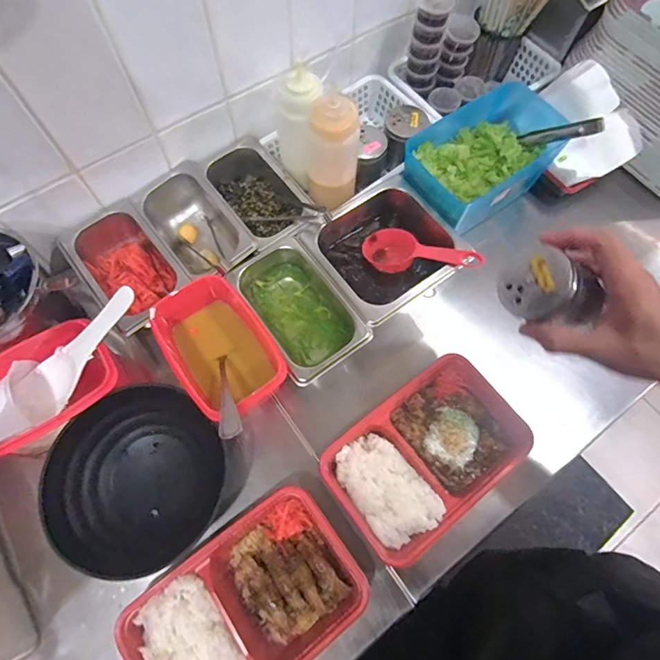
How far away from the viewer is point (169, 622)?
431mm

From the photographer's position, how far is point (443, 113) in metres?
0.663

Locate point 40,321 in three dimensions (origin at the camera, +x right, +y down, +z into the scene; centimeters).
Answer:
(-34.3, -1.0, 52.1)

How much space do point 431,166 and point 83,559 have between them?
0.595m

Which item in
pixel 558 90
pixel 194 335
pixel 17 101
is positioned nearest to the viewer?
pixel 17 101

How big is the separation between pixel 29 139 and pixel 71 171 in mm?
56

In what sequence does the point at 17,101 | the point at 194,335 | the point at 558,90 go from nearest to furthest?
the point at 17,101 → the point at 194,335 → the point at 558,90

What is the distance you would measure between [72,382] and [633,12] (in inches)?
32.99

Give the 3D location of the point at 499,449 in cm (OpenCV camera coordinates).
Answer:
(19.8, 14.0, 51.3)

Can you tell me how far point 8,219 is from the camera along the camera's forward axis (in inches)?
19.97

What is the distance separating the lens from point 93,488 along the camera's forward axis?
472mm

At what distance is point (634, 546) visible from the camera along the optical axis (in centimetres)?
125.7

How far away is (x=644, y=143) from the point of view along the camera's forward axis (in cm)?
61.7

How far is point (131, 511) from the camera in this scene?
475mm

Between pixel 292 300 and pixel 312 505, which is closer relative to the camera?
pixel 312 505

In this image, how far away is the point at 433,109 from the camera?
64.9cm

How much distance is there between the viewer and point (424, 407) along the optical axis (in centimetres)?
53.0

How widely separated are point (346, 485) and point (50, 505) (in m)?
0.300

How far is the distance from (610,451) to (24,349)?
4.666 feet

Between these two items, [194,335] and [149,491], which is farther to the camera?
[194,335]

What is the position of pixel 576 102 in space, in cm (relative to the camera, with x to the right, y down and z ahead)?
(34.9, -32.2, 60.6)

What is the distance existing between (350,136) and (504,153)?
22.9cm

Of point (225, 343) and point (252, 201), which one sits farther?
point (252, 201)
